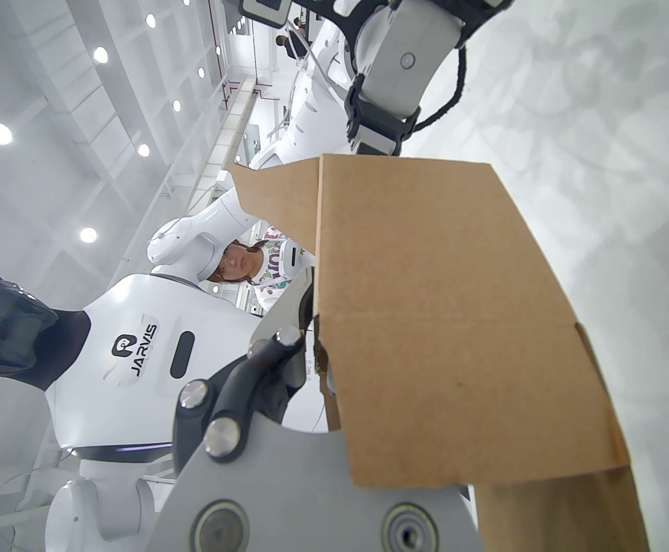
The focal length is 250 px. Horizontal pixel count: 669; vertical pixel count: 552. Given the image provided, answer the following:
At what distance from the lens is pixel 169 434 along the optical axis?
13.01 inches

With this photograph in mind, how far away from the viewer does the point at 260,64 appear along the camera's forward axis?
591.0cm

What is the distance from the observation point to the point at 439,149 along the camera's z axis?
15.72 inches

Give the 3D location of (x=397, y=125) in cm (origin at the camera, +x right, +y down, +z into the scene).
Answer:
(4.4, -8.7, 16.1)

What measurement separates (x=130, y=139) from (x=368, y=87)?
577.0cm

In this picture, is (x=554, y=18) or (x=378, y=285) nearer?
(x=378, y=285)

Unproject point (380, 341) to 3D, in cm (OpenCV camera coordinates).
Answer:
(1.3, 2.1, 6.3)

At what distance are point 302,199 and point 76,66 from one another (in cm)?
545.2

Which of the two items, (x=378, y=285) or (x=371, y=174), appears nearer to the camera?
(x=378, y=285)

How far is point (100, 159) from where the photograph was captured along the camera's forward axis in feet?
12.171

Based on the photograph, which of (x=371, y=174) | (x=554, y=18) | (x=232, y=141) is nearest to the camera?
(x=371, y=174)

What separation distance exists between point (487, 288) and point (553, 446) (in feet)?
0.136

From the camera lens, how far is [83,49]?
321.7cm

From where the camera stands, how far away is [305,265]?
3.234 feet

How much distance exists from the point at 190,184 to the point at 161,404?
6.237 meters

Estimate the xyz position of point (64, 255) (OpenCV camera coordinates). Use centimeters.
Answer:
(-393.5, -3.6, 340.8)

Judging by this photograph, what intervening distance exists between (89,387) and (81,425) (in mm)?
52

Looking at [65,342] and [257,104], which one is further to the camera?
[257,104]

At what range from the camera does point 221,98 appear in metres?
6.098

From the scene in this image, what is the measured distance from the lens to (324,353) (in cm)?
6.5

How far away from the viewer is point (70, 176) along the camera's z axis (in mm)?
3486

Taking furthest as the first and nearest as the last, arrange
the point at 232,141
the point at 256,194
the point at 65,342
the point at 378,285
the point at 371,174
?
the point at 232,141 > the point at 65,342 > the point at 256,194 > the point at 371,174 > the point at 378,285
